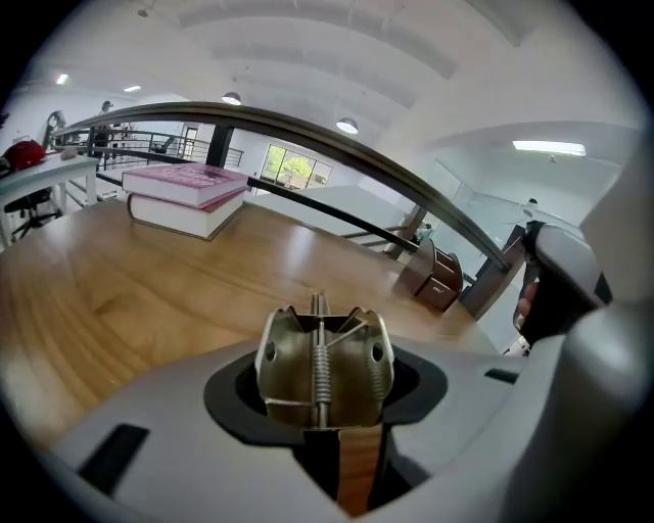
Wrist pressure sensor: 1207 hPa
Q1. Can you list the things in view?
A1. A wooden table, stacked books, a small brown box-like object, a dark railing, a white desk, a window, ceiling lights and part of a gripper.

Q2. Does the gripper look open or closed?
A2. I can't tell for certain, because the gripping ends aren't clearly visible.

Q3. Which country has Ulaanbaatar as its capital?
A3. Ulaanbaatar is the capital of Mongolia.

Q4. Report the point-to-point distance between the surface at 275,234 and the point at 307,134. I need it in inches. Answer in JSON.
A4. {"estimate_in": 13.3}

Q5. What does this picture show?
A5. It is a fisheye view over a gripper facing a wooden table with books and a small brown box-like object, in a bright white room with a railing.

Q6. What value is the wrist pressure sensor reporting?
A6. 1207 hPa

